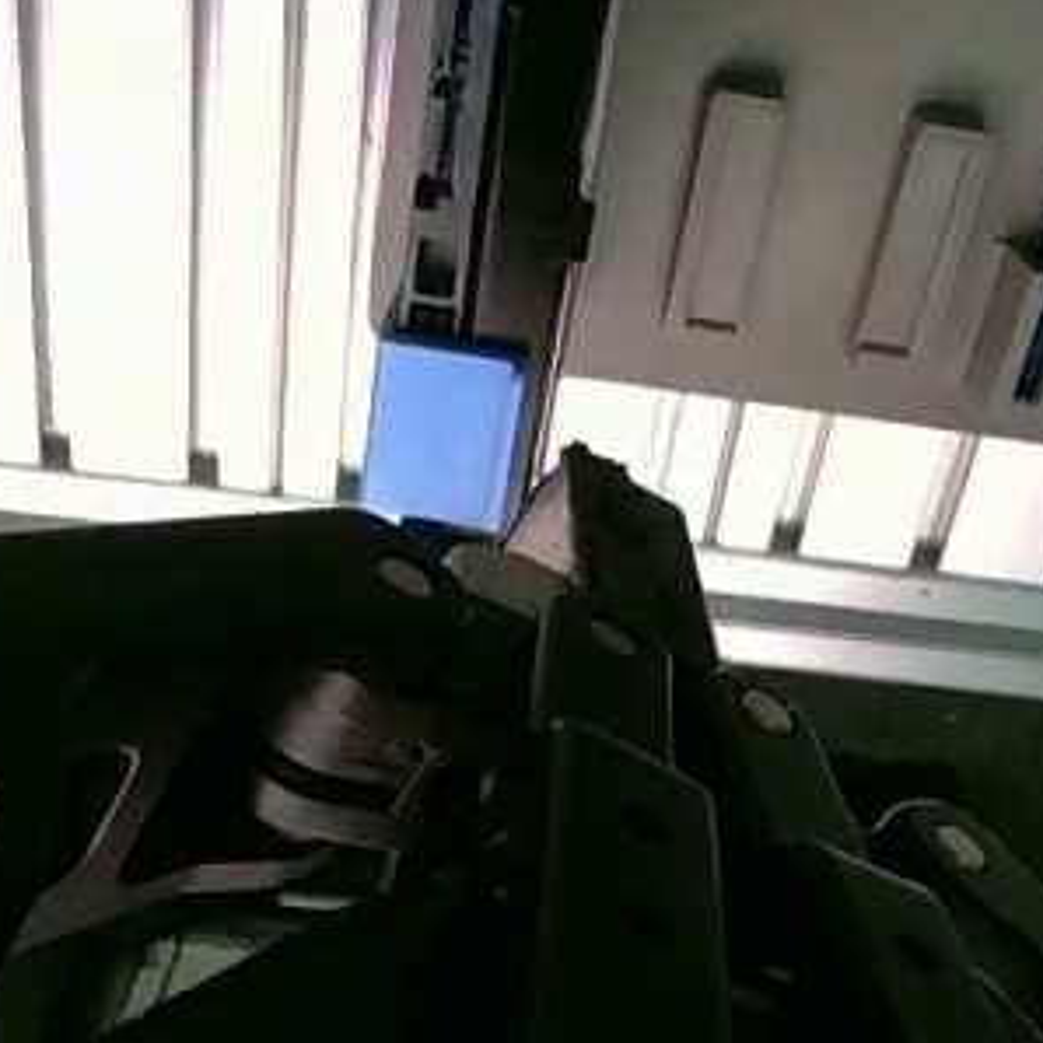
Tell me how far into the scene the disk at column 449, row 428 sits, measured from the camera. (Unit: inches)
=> about 7.6 inches
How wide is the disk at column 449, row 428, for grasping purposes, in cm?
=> about 2.2 centimeters
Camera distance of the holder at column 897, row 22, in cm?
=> about 30.1 centimeters
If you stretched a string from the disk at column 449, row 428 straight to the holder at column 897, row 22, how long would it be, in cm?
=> about 17.7 centimeters
